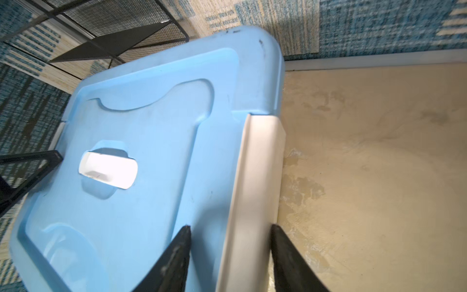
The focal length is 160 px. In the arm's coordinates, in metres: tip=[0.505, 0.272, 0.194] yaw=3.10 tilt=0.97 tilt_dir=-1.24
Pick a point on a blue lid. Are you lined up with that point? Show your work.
Blue lid: at (161, 111)
Going straight down, the gripper lands at: (229, 238)
Offset right in the image ≈ -0.061 m
Offset up in the image ≈ 0.092 m
Image right, in the arm's axes = (cos(yaw), sin(yaw)) = (cos(3.10), sin(3.10)) = (-0.999, 0.042)
Image up, in the arm's axes = (-sin(yaw), cos(yaw)) = (-0.042, -0.999)
Move = offset right * image right + offset up * image up = -0.061 * (-0.999, 0.042) + 0.092 * (-0.042, -0.999) = (0.057, -0.094) m
Goal = tip + move = (0.505, 0.272) + (0.057, -0.094) = (0.562, 0.178) m
Distance to move = sqrt(0.057^2 + (-0.094)^2) = 0.110 m
Lined up (within 0.02 m)? 0.110 >= 0.02, so no
